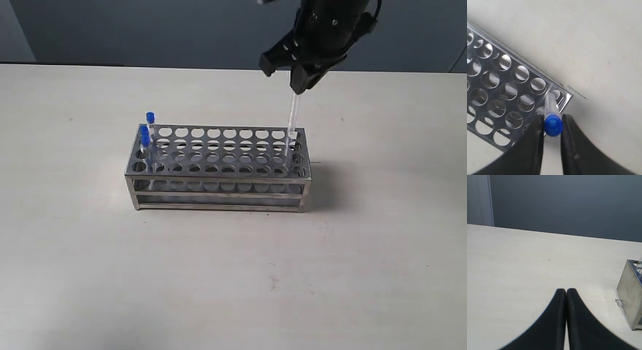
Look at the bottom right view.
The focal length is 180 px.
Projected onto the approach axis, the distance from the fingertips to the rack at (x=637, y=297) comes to 19.0 cm.
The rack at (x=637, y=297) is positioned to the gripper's right.
